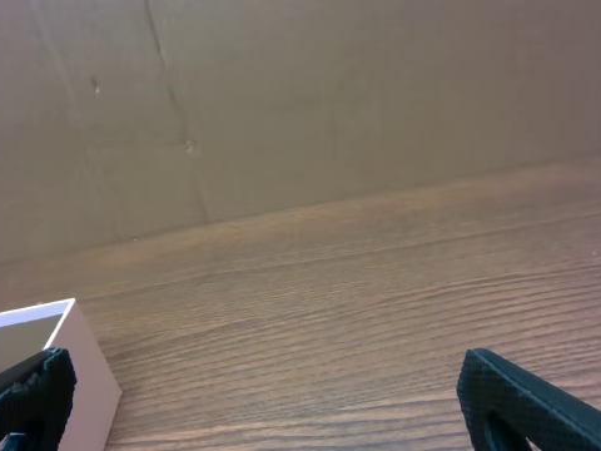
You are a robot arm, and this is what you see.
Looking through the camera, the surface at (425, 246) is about 48.3 cm away.
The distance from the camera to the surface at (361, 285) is 43.3 cm.
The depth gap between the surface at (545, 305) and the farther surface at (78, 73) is 14.9 cm.
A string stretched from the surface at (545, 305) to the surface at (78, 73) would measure 59.8 cm.
